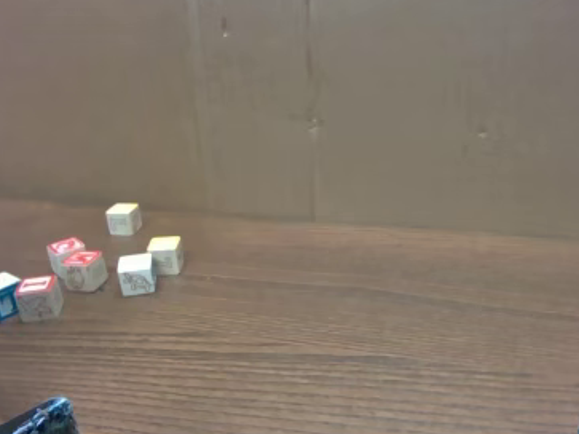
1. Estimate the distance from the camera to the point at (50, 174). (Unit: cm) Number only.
77.2
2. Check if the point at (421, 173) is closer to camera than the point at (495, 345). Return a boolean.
False
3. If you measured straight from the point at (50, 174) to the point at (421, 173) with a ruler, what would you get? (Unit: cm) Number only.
52.9
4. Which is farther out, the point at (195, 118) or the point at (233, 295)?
point at (195, 118)
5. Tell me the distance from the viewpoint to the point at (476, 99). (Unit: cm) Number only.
54.3
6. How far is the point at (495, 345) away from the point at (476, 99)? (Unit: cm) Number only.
27.0
